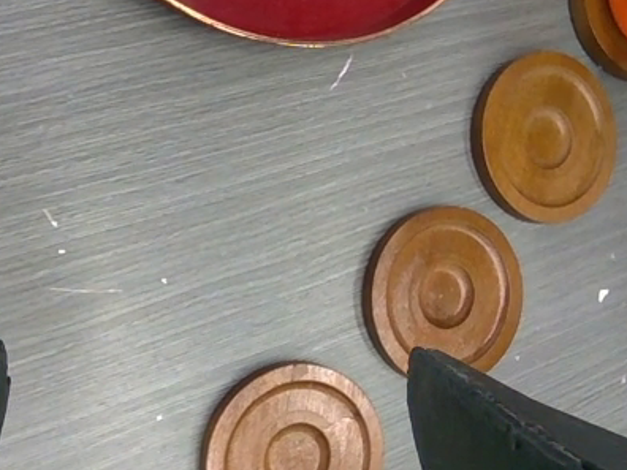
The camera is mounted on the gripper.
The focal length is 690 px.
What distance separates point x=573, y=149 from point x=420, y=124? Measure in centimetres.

About 11.4 cm

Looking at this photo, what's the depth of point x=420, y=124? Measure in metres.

About 0.434 m

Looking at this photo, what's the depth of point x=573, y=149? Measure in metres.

About 0.478 m

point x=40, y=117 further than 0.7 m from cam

No

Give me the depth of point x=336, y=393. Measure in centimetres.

About 39.3 cm

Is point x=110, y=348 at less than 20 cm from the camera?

No

